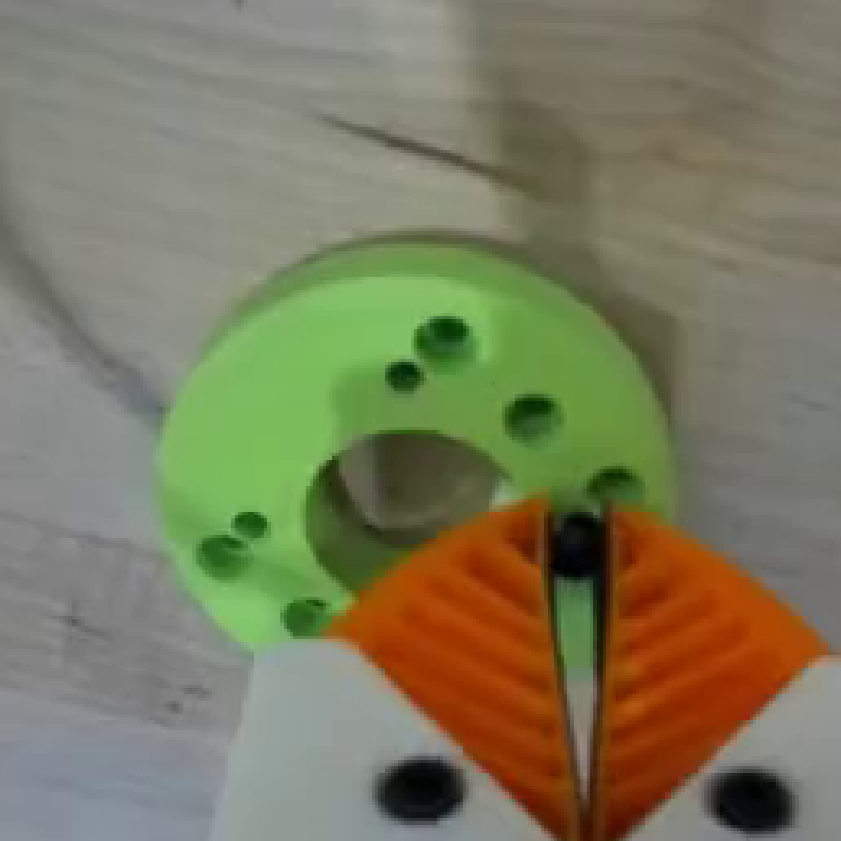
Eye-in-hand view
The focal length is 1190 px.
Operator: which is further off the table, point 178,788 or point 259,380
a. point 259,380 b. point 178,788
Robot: a
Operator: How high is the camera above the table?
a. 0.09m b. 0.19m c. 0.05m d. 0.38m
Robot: b
